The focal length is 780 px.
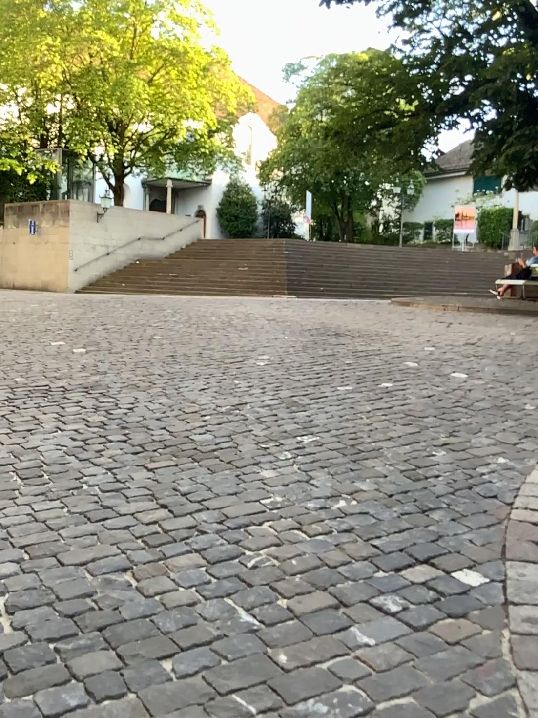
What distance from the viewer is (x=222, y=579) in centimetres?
303

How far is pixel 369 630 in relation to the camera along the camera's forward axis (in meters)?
2.69

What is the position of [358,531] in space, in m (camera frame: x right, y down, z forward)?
(0.40, 0.78, 3.55)

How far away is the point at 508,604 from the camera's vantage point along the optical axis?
114 inches

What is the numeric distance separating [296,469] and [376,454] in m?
0.59

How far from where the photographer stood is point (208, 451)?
4.65 metres

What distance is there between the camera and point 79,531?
3397 millimetres

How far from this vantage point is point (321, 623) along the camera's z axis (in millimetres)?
2732

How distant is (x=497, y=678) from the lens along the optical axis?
2443 mm

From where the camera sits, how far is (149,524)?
3.52m

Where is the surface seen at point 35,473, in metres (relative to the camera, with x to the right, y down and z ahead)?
(-1.25, 0.61, 4.14)

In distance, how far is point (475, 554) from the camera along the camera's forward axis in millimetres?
3345

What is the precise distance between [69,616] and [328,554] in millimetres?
1133

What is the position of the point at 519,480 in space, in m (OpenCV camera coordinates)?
(1.35, 0.66, 4.28)
